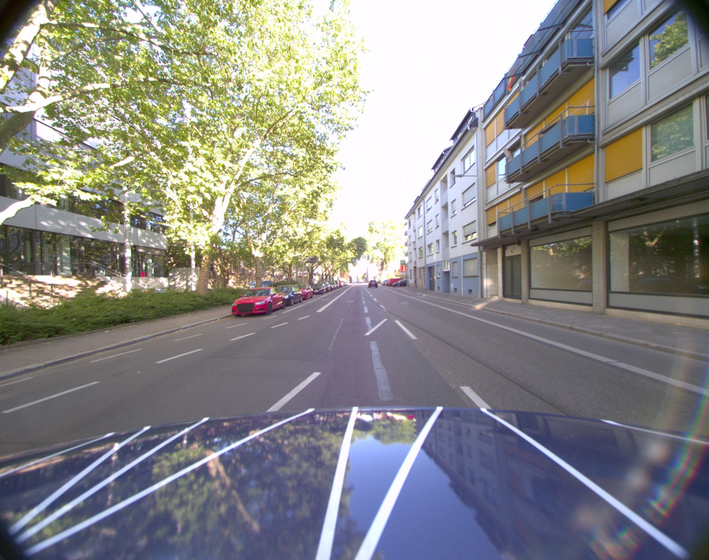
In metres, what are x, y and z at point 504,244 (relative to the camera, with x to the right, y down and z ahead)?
(8.79, -2.29, 14.71)

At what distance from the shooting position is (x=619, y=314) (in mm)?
8383

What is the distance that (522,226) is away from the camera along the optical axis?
1114 centimetres

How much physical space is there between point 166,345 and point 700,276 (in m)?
23.9

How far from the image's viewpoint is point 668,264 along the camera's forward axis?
41.7 feet

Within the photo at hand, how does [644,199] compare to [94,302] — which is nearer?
[644,199]

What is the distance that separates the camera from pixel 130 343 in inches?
293

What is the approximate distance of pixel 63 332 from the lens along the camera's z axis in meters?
7.39

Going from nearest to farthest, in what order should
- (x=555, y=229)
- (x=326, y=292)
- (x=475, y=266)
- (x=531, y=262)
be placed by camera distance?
1. (x=555, y=229)
2. (x=531, y=262)
3. (x=475, y=266)
4. (x=326, y=292)

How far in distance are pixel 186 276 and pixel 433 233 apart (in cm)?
3540

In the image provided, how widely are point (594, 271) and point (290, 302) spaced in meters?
15.4

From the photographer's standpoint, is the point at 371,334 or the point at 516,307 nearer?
the point at 371,334

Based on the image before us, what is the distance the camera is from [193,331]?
9.60 meters

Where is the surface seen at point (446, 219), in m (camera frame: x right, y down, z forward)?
(9.41, -6.52, 25.93)

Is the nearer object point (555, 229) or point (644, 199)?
point (644, 199)

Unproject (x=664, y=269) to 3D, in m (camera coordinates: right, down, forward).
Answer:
(15.74, -0.69, 12.70)

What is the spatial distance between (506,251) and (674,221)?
25.7ft

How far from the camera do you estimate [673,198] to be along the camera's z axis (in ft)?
21.6

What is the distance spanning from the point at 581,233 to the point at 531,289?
3.74m

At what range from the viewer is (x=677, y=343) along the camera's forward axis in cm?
573

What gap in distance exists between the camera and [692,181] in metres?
5.76

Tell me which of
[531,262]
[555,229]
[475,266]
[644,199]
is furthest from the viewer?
[475,266]

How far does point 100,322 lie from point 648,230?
18.1 m
